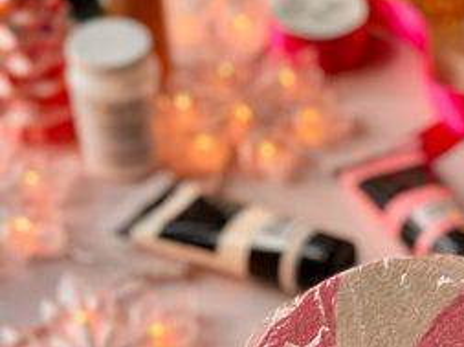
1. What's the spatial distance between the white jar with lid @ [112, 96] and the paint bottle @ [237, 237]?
Looks like 11.9 centimetres.
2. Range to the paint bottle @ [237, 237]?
104.1 centimetres, roughly.
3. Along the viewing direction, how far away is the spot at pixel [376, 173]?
Looks like 111.2 centimetres.
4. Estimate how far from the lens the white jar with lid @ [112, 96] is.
The camera is 107.5 centimetres from the white jar with lid @ [112, 96].
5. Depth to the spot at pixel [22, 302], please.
103.6 centimetres or so.
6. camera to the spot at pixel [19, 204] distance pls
The camera is 109.1 centimetres from the spot at pixel [19, 204].
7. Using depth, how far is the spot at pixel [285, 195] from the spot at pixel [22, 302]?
Just about 17.8 centimetres.
